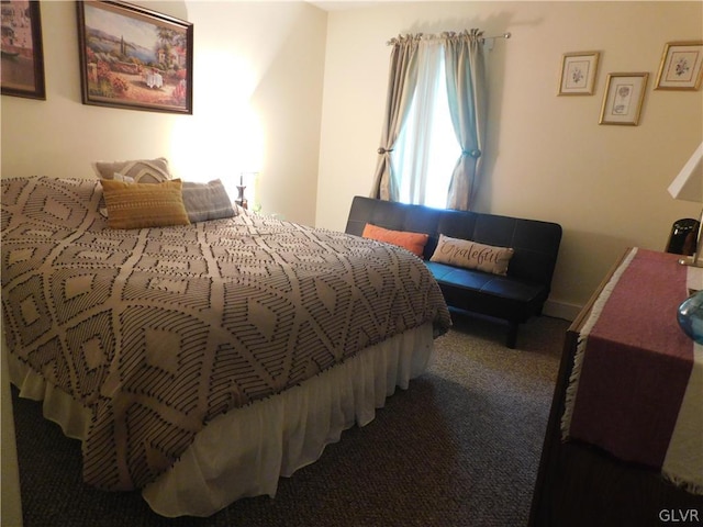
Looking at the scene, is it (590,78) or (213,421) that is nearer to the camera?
(213,421)

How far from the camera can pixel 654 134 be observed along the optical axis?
3.18 m

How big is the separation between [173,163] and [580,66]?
10.2 feet

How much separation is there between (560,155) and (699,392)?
286 centimetres

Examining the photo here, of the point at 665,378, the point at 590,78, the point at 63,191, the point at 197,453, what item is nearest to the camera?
the point at 665,378

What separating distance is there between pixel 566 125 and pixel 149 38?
3.07 meters

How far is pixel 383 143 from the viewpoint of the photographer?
13.6ft

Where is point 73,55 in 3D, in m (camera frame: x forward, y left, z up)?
(2.69, 1.67, 1.25)

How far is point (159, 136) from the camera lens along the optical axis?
3.26m

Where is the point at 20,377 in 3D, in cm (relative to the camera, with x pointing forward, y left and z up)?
(193, 142, -49)

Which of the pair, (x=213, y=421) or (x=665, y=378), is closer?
(x=665, y=378)

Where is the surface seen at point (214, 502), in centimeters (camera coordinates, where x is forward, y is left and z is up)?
(146, 45, -78)

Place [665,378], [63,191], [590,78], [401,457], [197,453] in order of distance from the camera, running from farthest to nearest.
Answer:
1. [590,78]
2. [63,191]
3. [401,457]
4. [197,453]
5. [665,378]

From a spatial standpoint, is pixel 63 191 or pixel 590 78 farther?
pixel 590 78

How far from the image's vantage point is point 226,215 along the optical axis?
2.99 metres

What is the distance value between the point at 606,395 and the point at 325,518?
1004mm

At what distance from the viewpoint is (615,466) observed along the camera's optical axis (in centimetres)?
120

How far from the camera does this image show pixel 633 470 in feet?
3.85

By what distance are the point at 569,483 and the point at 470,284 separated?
6.23 ft

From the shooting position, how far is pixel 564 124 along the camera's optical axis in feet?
11.4

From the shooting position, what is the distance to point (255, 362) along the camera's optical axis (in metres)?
1.48

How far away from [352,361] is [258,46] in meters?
3.05

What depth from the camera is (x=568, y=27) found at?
334cm
